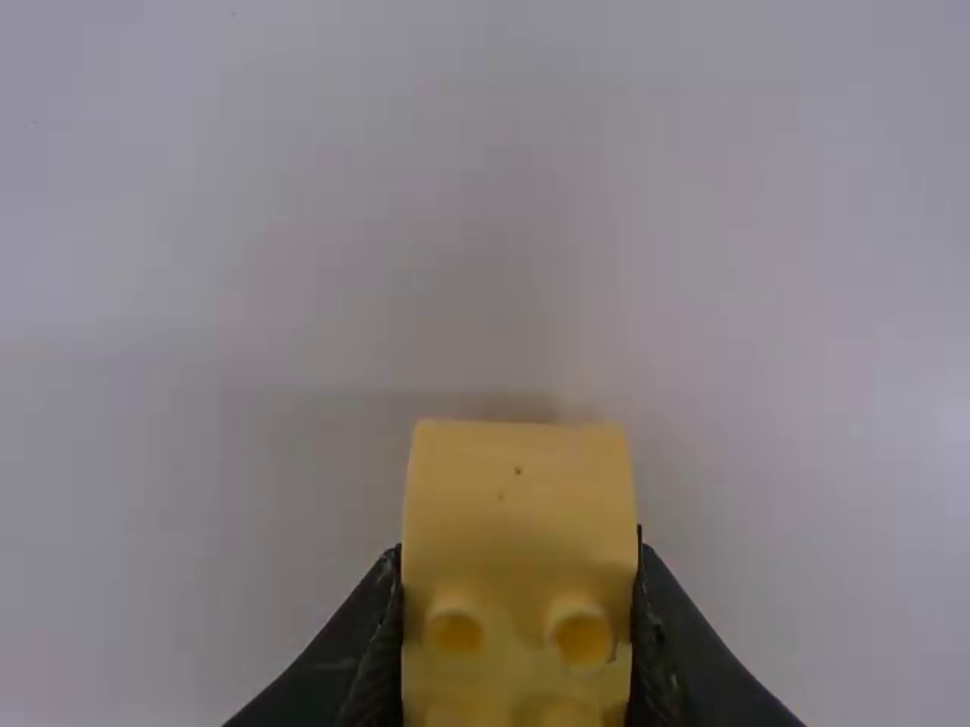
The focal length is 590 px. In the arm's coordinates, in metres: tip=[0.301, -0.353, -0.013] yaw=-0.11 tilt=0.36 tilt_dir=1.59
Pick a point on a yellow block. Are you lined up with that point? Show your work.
Yellow block: at (519, 521)
Spot straight below the gripper: (501, 583)
Offset right in the image ≈ 0.003 m
Offset up in the image ≈ 0.014 m
Image right, in the arm's axes = (cos(yaw), sin(yaw)) = (cos(-0.11), sin(-0.11)) = (0.994, -0.110)
Image up, in the arm's axes = (-sin(yaw), cos(yaw)) = (0.110, 0.994)
Move = offset right × image right + offset up × image up = 0.003 × (0.994, -0.110) + 0.014 × (0.110, 0.994) = (0.005, 0.014) m
New position = tip + move = (0.301, -0.353) + (0.005, 0.014) = (0.306, -0.339) m
Length of the move = √(0.005² + 0.014²) = 0.015 m
Lined up (within 0.02 m)? 0.015 < 0.02, so yes
